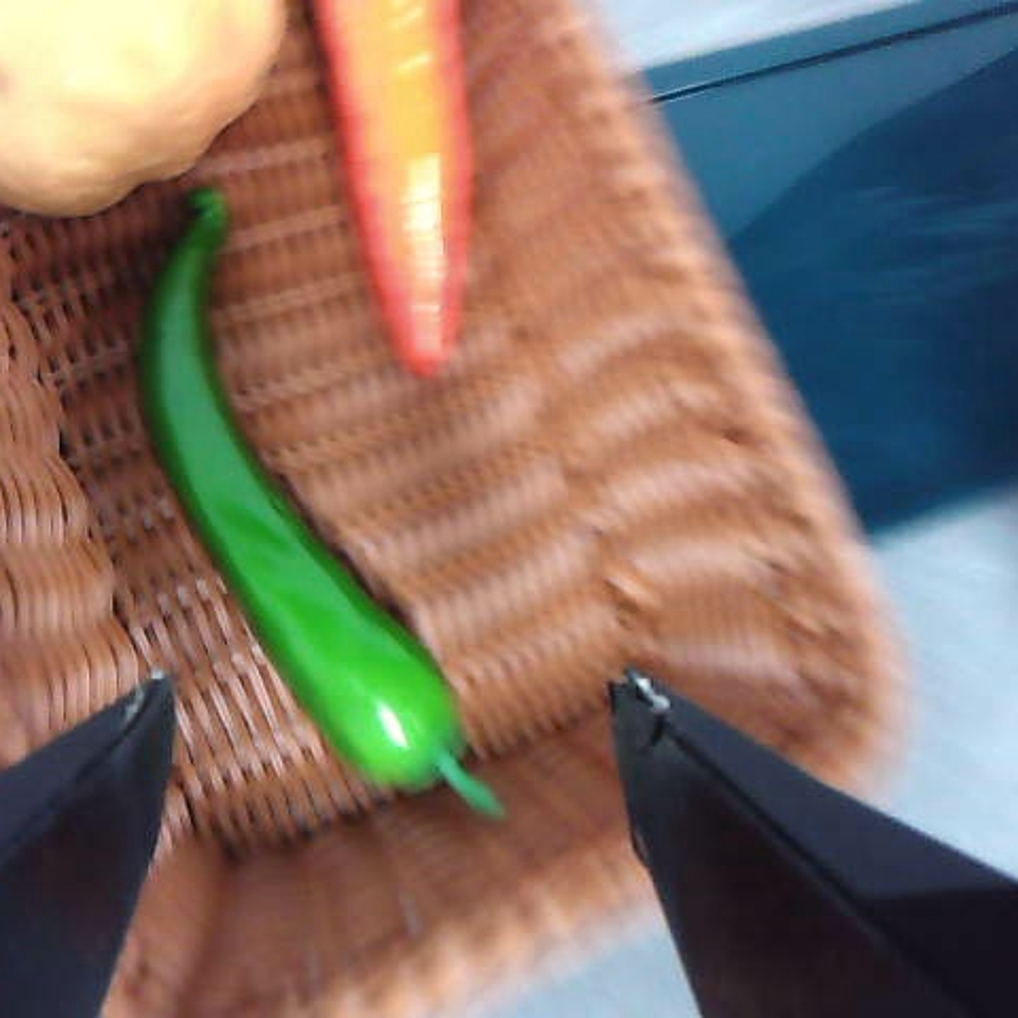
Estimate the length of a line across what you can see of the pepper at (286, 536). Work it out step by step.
True size ~ 14.7 cm
Edge pixels: (164, 270), (402, 788)
Size in the image = sqrt((402 - 164)**2 + (788 - 270)**2) = 570 px
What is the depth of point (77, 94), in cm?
23.4
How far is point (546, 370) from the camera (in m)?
0.28
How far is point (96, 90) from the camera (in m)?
0.23
